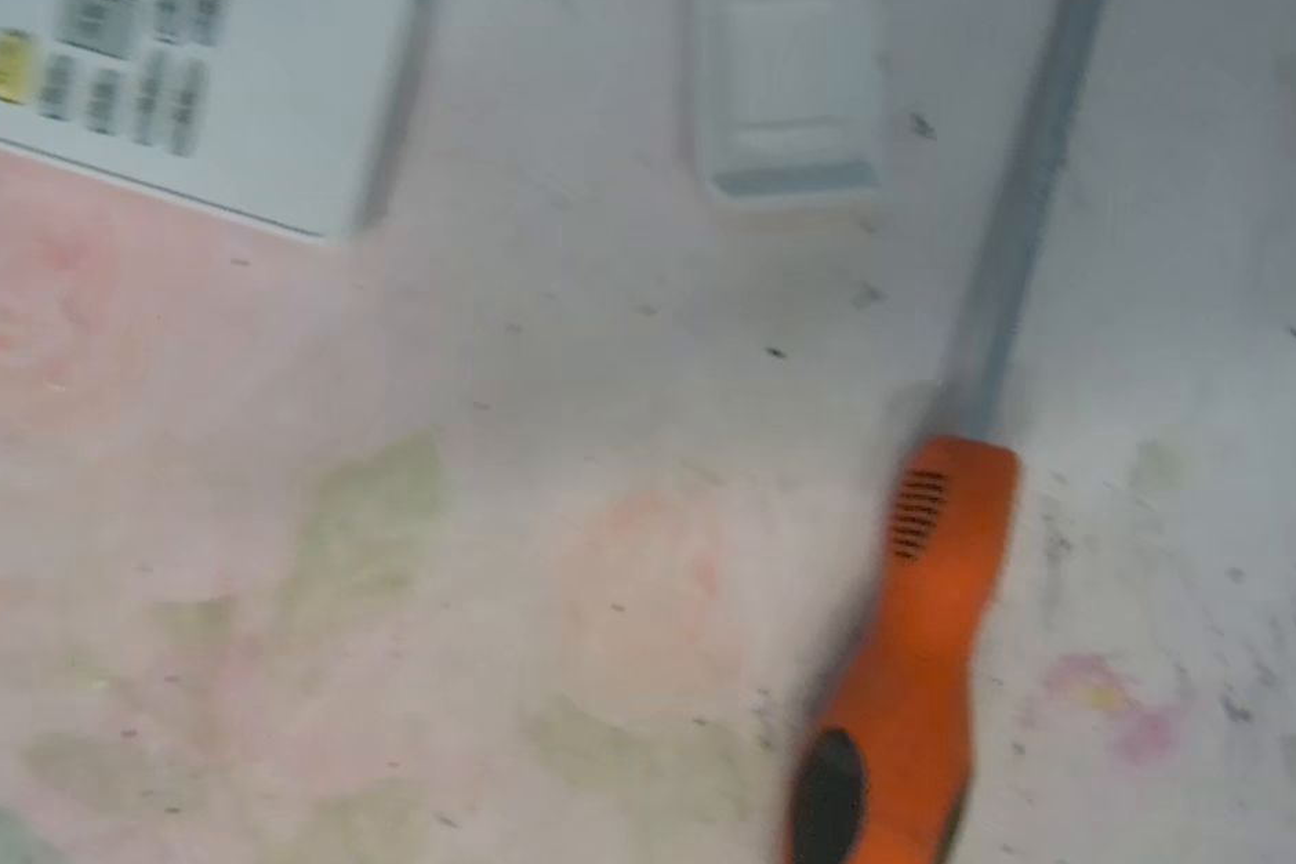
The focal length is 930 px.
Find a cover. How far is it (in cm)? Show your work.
Pixel: (794, 32)
Edges: (690, 26), (883, 35)
Span in the image = √((883 − 690)² + (35 − 26)²) = 193 px
True span ≈ 3.8 cm
Distance = focal length × true span ÷ span in the image = 930 × 3.8 ÷ 193 = 18.3 cm
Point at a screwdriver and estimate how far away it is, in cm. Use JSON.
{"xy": [897, 736], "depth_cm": 16.8}
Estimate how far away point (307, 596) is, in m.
0.21
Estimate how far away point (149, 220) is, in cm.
20.6
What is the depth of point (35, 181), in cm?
20.9
